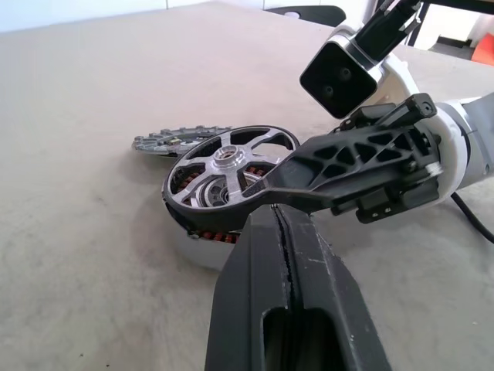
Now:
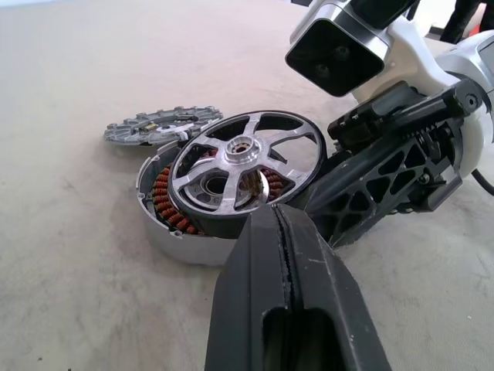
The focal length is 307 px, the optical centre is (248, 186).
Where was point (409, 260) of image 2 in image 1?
[417, 269]
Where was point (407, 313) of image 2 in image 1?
[416, 318]
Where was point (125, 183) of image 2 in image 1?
[149, 196]
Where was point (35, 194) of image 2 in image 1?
[68, 206]
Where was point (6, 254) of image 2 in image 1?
[46, 261]
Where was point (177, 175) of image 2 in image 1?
moved
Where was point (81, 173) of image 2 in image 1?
[109, 186]
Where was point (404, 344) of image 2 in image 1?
[413, 347]
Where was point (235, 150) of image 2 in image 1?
moved
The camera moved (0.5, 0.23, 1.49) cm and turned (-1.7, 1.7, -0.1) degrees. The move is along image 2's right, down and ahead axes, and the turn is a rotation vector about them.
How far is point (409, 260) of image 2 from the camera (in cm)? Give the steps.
In image 1: (417, 269)
Lens distortion: small
Without the rotation = (417, 269) rotated by (1.7, -1.7, 0.1) degrees = (404, 258)
Disparity in x = 404 - 409 = -5 px, too small to triangulate
Depth by eye ~ 17.9 cm
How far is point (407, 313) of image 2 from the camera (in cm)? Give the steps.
In image 1: (416, 318)
Lens distortion: small
Without the rotation = (416, 318) rotated by (1.7, -1.7, 0.1) degrees = (402, 306)
Disparity in y = 306 - 313 = -7 px, too small to triangulate
Depth by eye ~ 15.4 cm
